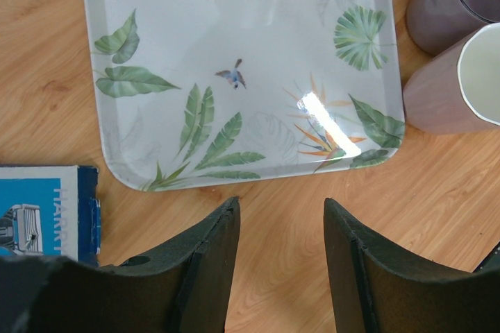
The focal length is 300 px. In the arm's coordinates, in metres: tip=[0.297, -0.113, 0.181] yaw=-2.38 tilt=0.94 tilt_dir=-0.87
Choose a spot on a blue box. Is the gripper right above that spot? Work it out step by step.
Blue box: pixel (42, 205)
Where the gripper would land: (266, 193)
Offset right in the image ≈ -0.202 m
Offset up in the image ≈ -0.012 m
Image right, in the arm's axes = (cos(yaw), sin(yaw)) = (cos(-2.38), sin(-2.38)) = (-0.724, -0.690)
Image up, in the arm's axes = (-sin(yaw), cos(yaw)) = (0.690, -0.724)
Move = offset right * image right + offset up * image up = -0.202 * (-0.724, -0.690) + (-0.012) * (0.690, -0.724) = (0.138, 0.148) m
New position = tip + move = (0.297, -0.113) + (0.138, 0.148) = (0.435, 0.035) m
Distance to move = sqrt(0.138^2 + 0.148^2) = 0.202 m
Lined up (within 0.02 m)? 0.202 >= 0.02, so no
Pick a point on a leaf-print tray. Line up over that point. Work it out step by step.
Leaf-print tray: pixel (248, 86)
Where the gripper would land: (266, 193)
Offset right in the image ≈ -0.021 m
Offset up in the image ≈ 0.111 m
Image right, in the arm's axes = (cos(yaw), sin(yaw)) = (cos(-2.38), sin(-2.38)) = (-0.724, -0.690)
Image up, in the arm's axes = (-sin(yaw), cos(yaw)) = (0.690, -0.724)
Move = offset right * image right + offset up * image up = -0.021 * (-0.724, -0.690) + 0.111 * (0.690, -0.724) = (0.092, -0.066) m
New position = tip + move = (0.297, -0.113) + (0.092, -0.066) = (0.389, -0.179) m
Distance to move = sqrt(0.092^2 + (-0.066)^2) = 0.113 m
Lined up already (within 0.02 m)? 0.113 >= 0.02, so no
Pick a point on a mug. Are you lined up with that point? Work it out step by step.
Mug: pixel (480, 90)
Where the gripper would land: (266, 193)
Offset right in the image ≈ 0.191 m
Offset up in the image ≈ 0.099 m
Image right, in the arm's axes = (cos(yaw), sin(yaw)) = (cos(-2.38), sin(-2.38)) = (-0.724, -0.690)
Image up, in the arm's axes = (-sin(yaw), cos(yaw)) = (0.690, -0.724)
Move = offset right * image right + offset up * image up = 0.191 * (-0.724, -0.690) + 0.099 * (0.690, -0.724) = (-0.070, -0.203) m
New position = tip + move = (0.297, -0.113) + (-0.070, -0.203) = (0.227, -0.316) m
Distance to move = sqrt((-0.070)^2 + (-0.203)^2) = 0.215 m
Lined up (within 0.02 m)? 0.215 >= 0.02, so no
